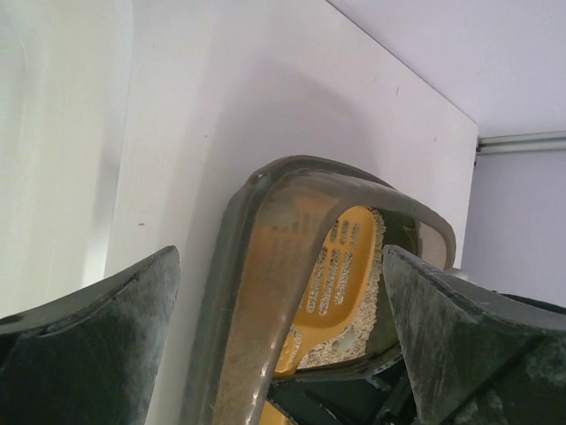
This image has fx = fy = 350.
<question>Work out how far point column 526, row 294 is from the camera's viewpoint.</question>
<answer>66.3 cm.</answer>
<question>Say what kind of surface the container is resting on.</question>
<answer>It is resting on a plain, smooth white surface.</answer>
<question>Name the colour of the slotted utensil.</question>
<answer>Yellow-orange</answer>
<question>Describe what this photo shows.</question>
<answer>A dark, translucent-looking container with rounded corners holds a slotted plastic utensil and a speckled, sponge-like item. Two dark gripper fingers reach in from the lower left and right, and part of a pale, translucent object shows along the left edge.</answer>
<question>The point at column 340, row 266 is how far from the camera?</question>
<answer>37.2 cm.</answer>
